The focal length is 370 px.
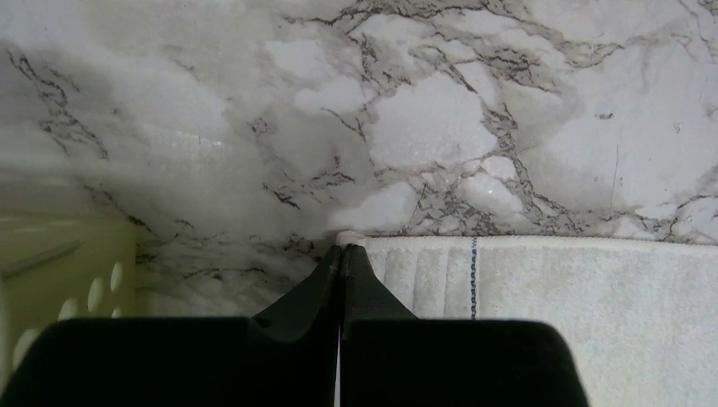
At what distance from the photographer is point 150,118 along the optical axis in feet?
0.432

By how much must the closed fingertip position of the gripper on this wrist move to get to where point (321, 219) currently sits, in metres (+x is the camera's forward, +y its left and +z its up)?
(0.002, 0.010, 0.014)

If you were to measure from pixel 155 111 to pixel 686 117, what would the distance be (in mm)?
251

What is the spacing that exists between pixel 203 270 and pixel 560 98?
174 millimetres

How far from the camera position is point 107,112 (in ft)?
0.421

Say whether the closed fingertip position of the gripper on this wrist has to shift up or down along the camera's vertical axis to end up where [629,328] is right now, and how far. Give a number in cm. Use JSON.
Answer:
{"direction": "down", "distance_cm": 4.6}

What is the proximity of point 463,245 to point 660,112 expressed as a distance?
0.126 m

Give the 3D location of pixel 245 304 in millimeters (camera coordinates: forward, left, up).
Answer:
(148, 47, -39)

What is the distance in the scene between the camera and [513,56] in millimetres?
162

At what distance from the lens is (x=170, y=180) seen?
136mm

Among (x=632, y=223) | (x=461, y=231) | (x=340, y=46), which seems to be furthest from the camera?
(x=632, y=223)

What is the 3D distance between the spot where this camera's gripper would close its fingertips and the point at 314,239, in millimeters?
14

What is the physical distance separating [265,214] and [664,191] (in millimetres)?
204

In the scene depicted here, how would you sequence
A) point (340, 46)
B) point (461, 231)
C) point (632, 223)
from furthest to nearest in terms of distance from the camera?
1. point (632, 223)
2. point (461, 231)
3. point (340, 46)

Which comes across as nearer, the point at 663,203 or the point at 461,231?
the point at 461,231

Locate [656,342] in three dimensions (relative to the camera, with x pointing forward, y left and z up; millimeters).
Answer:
(201, -163, -75)

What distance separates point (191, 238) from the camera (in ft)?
0.459

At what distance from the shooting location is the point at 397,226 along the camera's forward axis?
159 millimetres

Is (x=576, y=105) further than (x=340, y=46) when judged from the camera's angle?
Yes

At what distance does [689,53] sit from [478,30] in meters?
0.120

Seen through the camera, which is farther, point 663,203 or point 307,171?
point 663,203

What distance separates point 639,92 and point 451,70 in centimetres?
10.3

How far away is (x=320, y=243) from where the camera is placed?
15.2 centimetres

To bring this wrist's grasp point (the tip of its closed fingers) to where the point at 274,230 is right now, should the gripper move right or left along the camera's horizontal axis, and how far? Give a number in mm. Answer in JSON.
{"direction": "left", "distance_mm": 28}

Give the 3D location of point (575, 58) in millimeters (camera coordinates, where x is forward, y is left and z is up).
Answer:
(170, -100, 70)

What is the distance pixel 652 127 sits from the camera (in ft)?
0.608

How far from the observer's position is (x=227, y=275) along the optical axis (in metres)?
0.145
